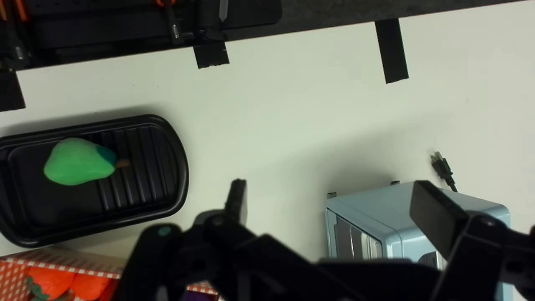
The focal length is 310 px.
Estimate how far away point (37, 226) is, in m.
0.432
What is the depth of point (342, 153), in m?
0.551
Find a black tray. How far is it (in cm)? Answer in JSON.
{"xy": [52, 213], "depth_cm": 43.6}
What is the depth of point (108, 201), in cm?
45.4
